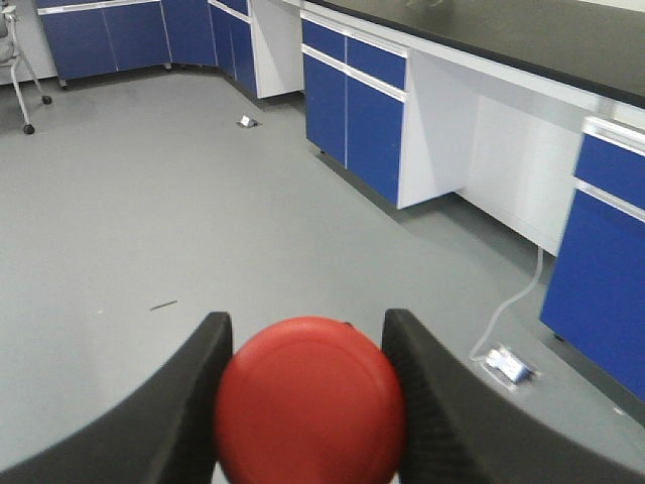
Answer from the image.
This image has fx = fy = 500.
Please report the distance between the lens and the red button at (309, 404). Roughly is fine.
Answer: I'd estimate 0.10 meters.
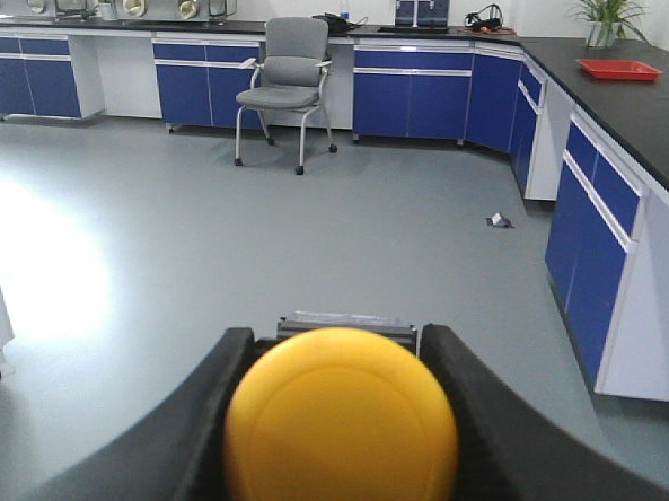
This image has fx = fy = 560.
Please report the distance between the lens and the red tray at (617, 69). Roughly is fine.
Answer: I'd estimate 2.20 meters.
